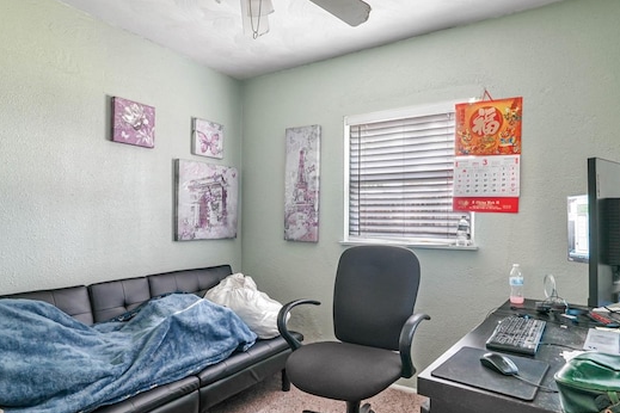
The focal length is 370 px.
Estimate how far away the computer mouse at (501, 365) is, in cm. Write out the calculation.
Edges: (482, 356), (518, 374)
Actual size ≈ 12.6 cm
Apparent size = √((518 − 482)² + (374 − 356)²) = 40 px
Depth = focal length × actual size ÷ apparent size = 370 × 12.6 ÷ 40 = 116.5 cm
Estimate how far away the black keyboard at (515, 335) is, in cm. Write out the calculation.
Edges: (491, 332), (541, 338)
Actual size ≈ 19.5 cm
Apparent size = √((541 − 491)² + (338 − 332)²) = 50 px
Depth = focal length × actual size ÷ apparent size = 370 × 19.5 ÷ 50 = 144.3 cm
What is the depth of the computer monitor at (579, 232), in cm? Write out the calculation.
Edges: (577, 195), (578, 262)
Actual size ≈ 35.6 cm
Apparent size = √((578 − 577)² + (262 − 195)²) = 67 px
Depth = focal length × actual size ÷ apparent size = 370 × 35.6 ÷ 67 = 196.6 cm
